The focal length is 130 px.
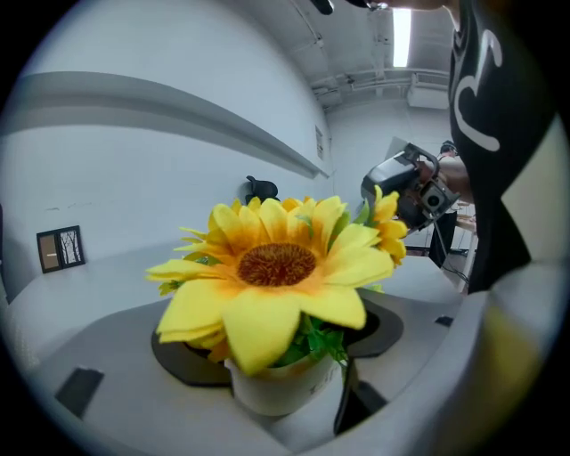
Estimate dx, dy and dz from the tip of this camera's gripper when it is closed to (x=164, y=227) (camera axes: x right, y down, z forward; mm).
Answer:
(-581, -45, 411)

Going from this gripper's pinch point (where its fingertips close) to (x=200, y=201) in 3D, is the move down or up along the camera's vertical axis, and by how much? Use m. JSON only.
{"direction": "up", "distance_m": 0.189}

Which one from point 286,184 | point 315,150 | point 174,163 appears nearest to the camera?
point 174,163

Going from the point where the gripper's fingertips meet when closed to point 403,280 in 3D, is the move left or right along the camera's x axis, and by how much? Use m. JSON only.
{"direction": "right", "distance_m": 1.989}

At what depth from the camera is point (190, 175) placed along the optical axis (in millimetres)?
607

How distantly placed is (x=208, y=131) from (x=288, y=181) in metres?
0.943

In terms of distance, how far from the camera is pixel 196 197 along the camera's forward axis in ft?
2.139

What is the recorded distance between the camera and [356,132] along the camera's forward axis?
6.820ft

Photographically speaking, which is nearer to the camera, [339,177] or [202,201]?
[202,201]

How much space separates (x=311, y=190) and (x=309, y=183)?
0.112 m

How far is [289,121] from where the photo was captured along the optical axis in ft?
3.668

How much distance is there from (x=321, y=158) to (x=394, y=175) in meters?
2.143

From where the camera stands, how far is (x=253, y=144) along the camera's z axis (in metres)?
0.964

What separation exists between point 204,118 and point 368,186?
931mm

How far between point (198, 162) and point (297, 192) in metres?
1.211

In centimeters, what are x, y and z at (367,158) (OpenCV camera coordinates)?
(153.8, -123.5, 209.8)

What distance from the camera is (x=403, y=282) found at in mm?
1717

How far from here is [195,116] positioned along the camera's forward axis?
54.6 centimetres

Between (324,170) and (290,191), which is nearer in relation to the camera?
(290,191)

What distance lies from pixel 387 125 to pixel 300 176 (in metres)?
2.095

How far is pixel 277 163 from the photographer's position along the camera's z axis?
126.1 centimetres

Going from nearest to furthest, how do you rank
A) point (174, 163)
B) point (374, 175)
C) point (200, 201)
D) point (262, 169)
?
point (374, 175), point (174, 163), point (200, 201), point (262, 169)

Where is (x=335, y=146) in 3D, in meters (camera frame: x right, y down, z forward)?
(1.016, -1.572, 2.340)

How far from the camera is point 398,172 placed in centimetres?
12.1

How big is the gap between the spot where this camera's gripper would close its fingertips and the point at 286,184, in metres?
1.402

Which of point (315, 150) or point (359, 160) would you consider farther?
point (359, 160)

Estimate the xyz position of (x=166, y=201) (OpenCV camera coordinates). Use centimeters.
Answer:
(-56.5, -11.6, 51.9)
